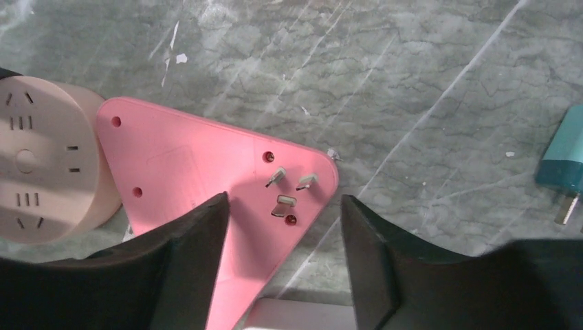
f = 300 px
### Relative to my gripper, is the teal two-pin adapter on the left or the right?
right

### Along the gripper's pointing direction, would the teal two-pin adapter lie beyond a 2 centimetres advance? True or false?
false

